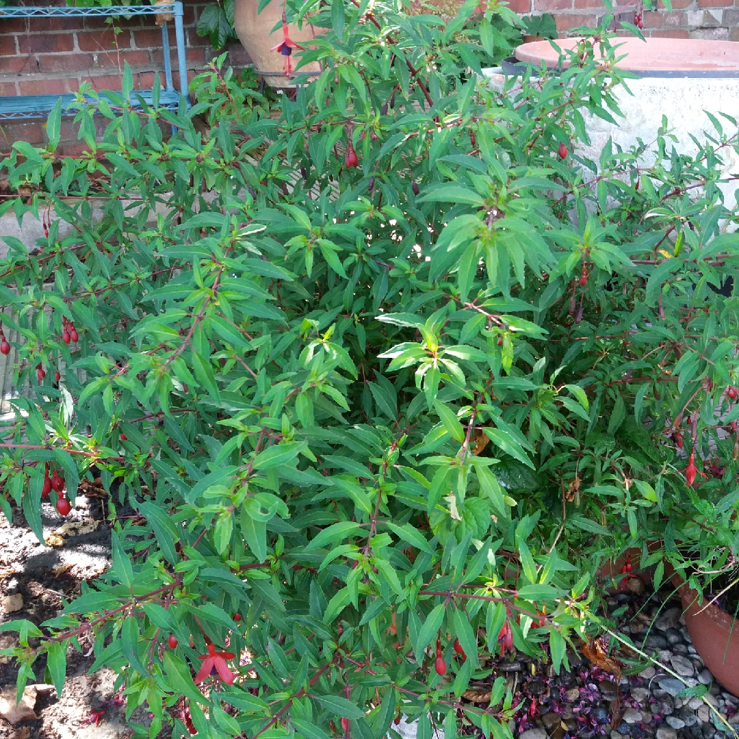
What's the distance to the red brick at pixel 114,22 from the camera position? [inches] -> 138.6
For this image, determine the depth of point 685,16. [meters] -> 4.063
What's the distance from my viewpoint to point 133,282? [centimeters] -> 185.1
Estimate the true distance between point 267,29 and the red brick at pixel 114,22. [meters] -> 0.538
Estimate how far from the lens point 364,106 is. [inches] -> 69.4
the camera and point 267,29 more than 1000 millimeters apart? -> Yes
